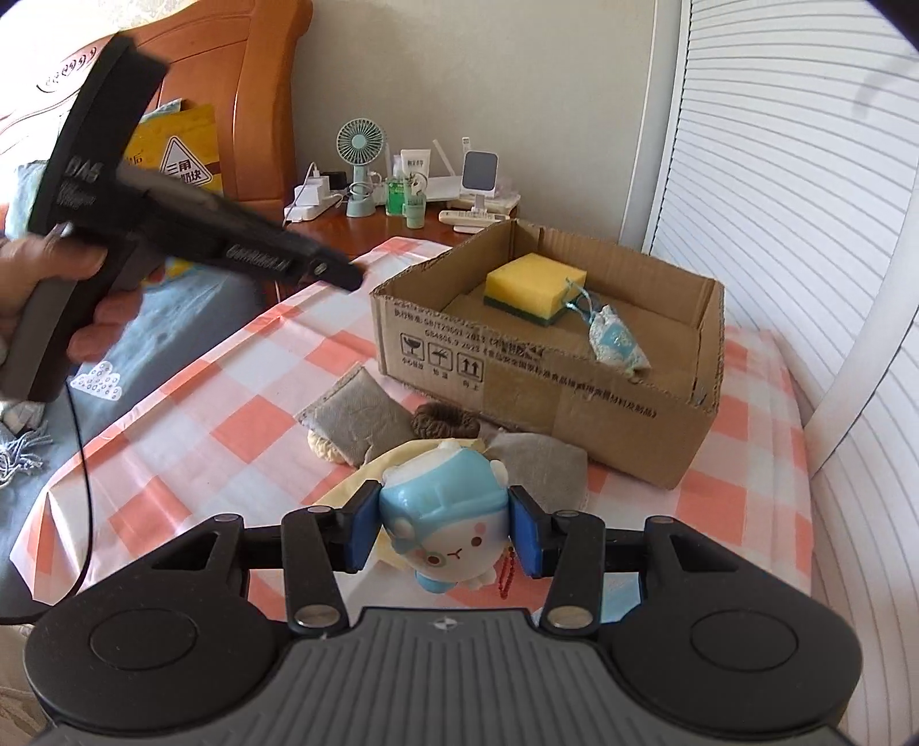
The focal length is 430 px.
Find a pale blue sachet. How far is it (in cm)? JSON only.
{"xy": [618, 342], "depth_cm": 32.8}
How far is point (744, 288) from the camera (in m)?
0.51
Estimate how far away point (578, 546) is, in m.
0.09
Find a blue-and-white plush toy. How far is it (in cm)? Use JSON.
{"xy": [448, 517], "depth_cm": 11.8}
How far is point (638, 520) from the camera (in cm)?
25.0
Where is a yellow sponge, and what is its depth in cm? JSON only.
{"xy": [532, 287], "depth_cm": 37.3}
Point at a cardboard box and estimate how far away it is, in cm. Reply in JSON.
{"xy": [517, 385], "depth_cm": 27.9}
